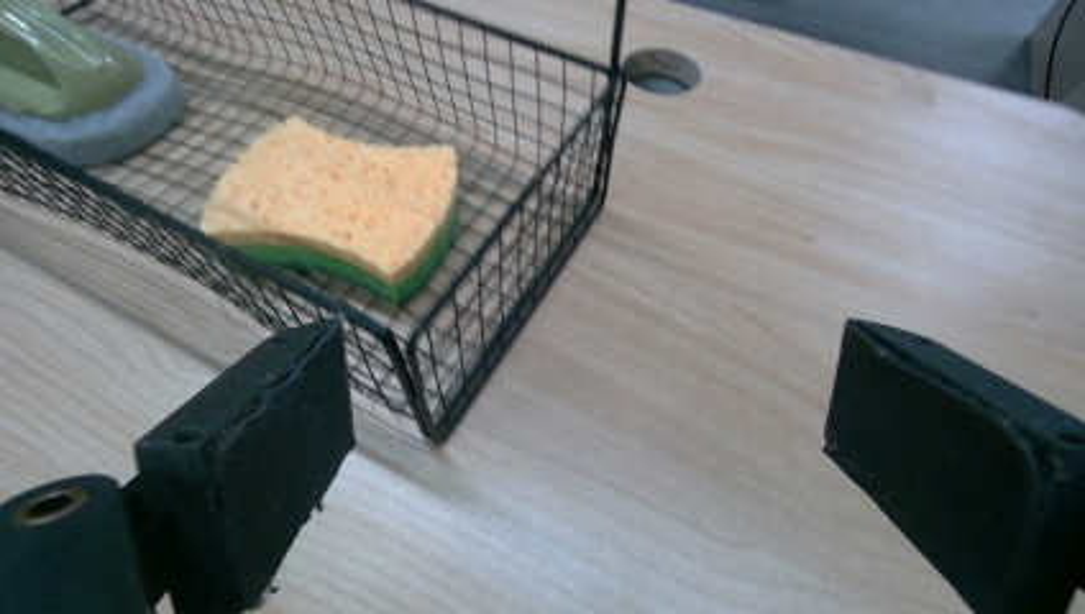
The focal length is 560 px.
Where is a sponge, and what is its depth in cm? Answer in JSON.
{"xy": [333, 208], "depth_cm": 23.0}
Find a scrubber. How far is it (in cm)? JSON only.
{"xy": [80, 78], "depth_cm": 26.4}
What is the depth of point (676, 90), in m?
0.35
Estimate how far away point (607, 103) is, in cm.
22.3
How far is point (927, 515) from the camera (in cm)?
7.0
